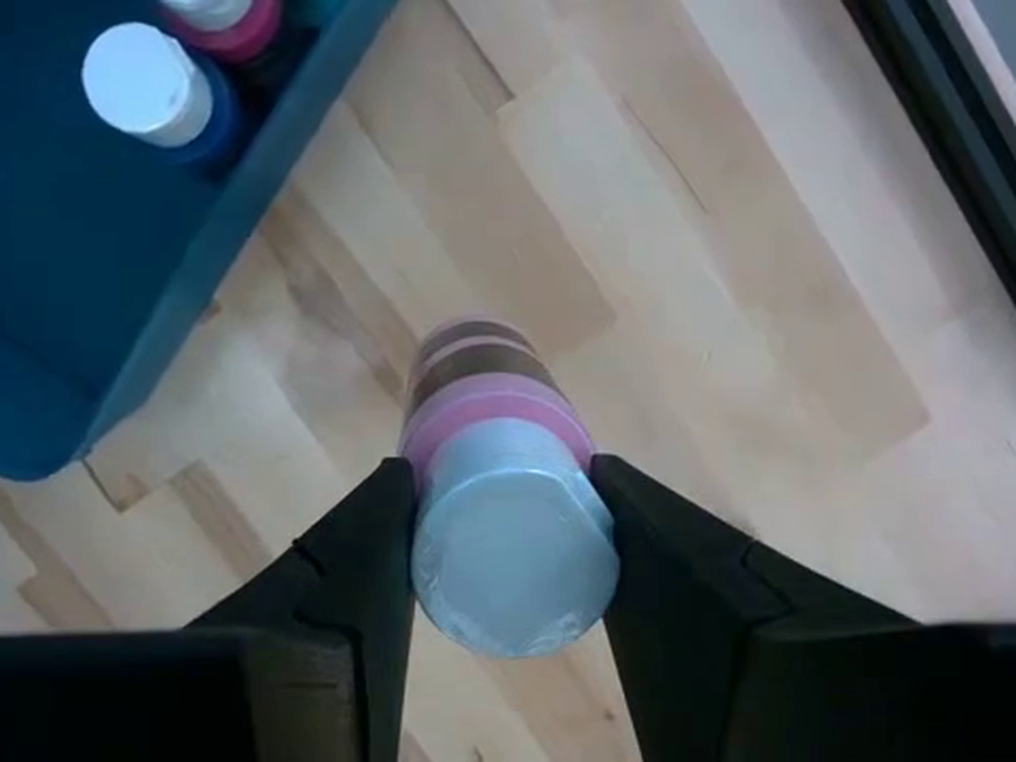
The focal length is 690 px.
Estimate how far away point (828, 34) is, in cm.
27.0
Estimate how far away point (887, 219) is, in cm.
27.9
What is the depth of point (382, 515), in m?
0.082
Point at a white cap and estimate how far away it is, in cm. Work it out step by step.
Pixel: (147, 85)
Edge pixels: (121, 129), (175, 43)
Size in pixels = √((175 - 121)² + (129 - 43)²) = 102 px
Physical size ≈ 2.6 cm
Depth = focal length × physical size / size in pixels = 690 × 2.6 / 102 = 17.6 cm
